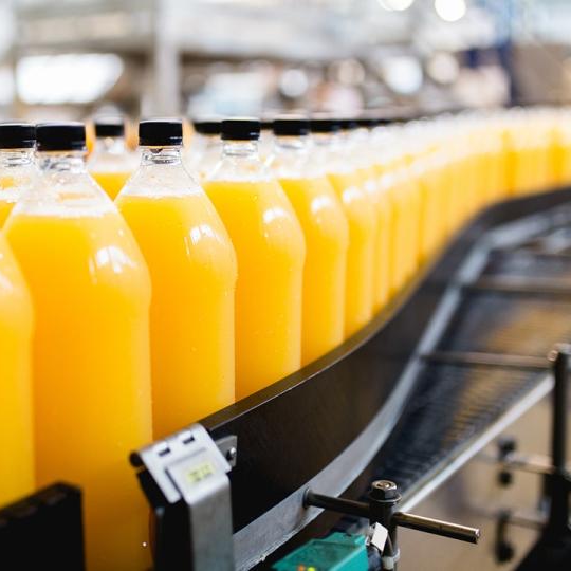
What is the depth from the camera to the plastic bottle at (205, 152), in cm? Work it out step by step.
Opposite edges: (205, 118), (202, 179)
Physical size across the line of sight ≈ 7.6 cm
Size in the image = sqrt((205 - 202)^2 + (179 - 118)^2) = 61 px
Focal length ≈ 860 px
Depth = focal length * physical size / size in the image = 860 * 7.6 / 61 = 107.1 cm
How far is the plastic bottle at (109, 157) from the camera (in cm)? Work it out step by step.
Opposite edges: (122, 118), (110, 197)
Physical size across the line of sight ≈ 9.6 cm
Size in the image = sqrt((122 - 110)^2 + (197 - 118)^2) = 80 px
Depth = focal length * physical size / size in the image = 860 * 9.6 / 80 = 103.2 cm
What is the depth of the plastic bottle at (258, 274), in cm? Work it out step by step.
Opposite edges: (237, 118), (280, 380)
Physical size across the line of sight ≈ 29.0 cm
Size in the image = sqrt((280 - 237)^2 + (380 - 118)^2) = 266 px
Depth = focal length * physical size / size in the image = 860 * 29.0 / 266 = 93.8 cm
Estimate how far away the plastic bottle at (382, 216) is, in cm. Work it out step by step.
Opposite edges: (357, 122), (382, 308)
Physical size across the line of sight ≈ 30.5 cm
Size in the image = sqrt((382 - 357)^2 + (308 - 122)^2) = 188 px
Depth = focal length * physical size / size in the image = 860 * 30.5 / 188 = 139.5 cm
